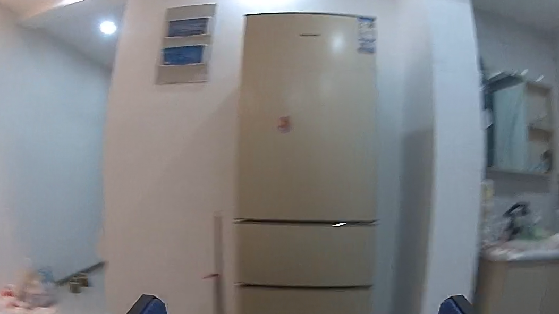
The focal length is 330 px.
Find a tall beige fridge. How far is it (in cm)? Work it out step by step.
Pixel: (308, 130)
Endpoints: (236, 216), (375, 219)
Apparent size = √((375 − 236)² + (219 − 216)²) = 139 px
Actual size ≈ 50.9 cm
Depth = focal length × actual size / apparent size = 330 × 50.9 / 139 = 120.8 cm
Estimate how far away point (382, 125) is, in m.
1.679
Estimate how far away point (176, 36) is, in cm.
162.3
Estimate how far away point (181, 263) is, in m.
1.677
